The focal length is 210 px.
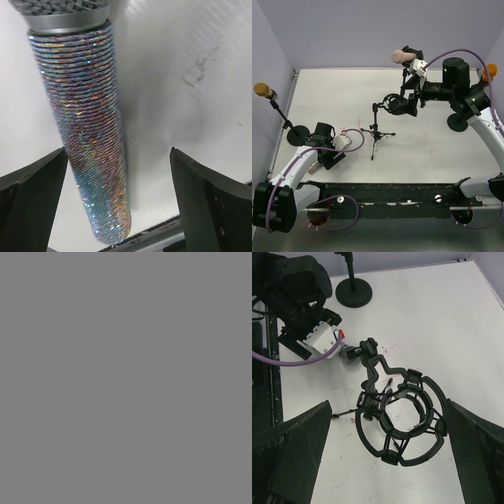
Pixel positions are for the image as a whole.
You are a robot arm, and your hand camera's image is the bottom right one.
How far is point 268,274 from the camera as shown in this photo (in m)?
0.35

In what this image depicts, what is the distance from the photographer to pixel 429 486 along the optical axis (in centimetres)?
44.3

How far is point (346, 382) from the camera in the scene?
0.55 meters

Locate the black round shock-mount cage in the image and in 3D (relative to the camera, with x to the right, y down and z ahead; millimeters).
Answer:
[413, 378], at (37, 0, 215)

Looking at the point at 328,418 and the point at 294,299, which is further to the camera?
the point at 294,299

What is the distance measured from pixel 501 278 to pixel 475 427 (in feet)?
2.48

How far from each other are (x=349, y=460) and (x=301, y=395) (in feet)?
0.65

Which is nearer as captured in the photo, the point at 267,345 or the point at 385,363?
the point at 385,363

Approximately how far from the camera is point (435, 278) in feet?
2.30

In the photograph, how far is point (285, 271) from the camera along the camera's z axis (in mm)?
336

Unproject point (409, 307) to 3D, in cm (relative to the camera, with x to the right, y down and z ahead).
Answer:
(10.1, -22.2, 64.7)

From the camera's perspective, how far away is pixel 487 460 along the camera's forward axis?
0.08 m

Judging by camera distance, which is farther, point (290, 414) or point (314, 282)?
point (290, 414)

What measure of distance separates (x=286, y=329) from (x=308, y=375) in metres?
0.14

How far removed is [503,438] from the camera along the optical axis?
7.5cm

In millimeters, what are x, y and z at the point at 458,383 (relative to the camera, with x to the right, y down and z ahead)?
(218, 16, 540)

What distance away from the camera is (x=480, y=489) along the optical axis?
0.09 meters

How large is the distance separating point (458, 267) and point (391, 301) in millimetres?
306
